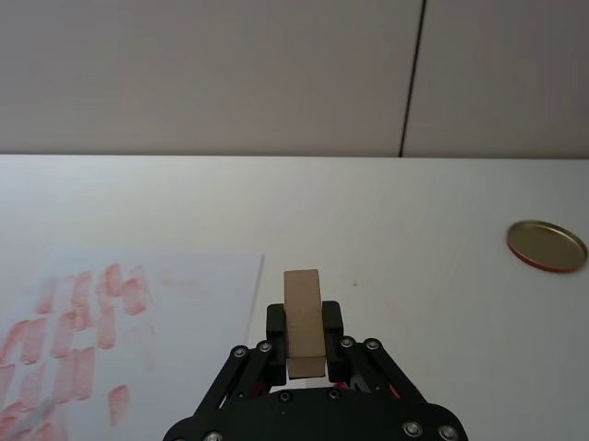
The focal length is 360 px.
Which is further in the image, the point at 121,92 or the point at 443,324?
the point at 121,92

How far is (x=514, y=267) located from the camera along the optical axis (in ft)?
1.096

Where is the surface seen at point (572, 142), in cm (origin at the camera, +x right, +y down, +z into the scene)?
(35.8, -10.0, 45.9)

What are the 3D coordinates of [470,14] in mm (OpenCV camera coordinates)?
(186, -217, 376)

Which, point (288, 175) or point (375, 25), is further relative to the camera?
point (288, 175)

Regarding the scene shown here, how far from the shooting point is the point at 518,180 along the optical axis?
42.6 centimetres

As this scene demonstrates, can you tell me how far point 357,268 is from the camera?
13.45 inches

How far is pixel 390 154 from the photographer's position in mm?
490

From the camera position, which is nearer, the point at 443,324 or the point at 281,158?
the point at 443,324

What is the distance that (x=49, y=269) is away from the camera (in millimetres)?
352

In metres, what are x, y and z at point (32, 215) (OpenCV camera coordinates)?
(-0.301, -0.006, 0.415)

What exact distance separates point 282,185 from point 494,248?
23.9 centimetres

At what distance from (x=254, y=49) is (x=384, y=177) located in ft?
0.703

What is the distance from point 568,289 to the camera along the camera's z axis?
31.4 centimetres

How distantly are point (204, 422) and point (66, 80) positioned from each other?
0.494m

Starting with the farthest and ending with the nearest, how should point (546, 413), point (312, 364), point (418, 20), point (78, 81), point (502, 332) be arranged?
1. point (78, 81)
2. point (418, 20)
3. point (502, 332)
4. point (546, 413)
5. point (312, 364)

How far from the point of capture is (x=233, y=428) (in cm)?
10.6

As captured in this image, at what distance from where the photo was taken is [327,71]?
42.6 cm

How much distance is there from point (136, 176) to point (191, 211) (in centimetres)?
11.3

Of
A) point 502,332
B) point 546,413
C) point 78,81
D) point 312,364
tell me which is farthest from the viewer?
point 78,81

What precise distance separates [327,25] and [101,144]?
1.143ft

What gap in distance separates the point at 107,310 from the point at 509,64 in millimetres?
488

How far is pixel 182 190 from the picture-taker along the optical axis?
0.441 meters
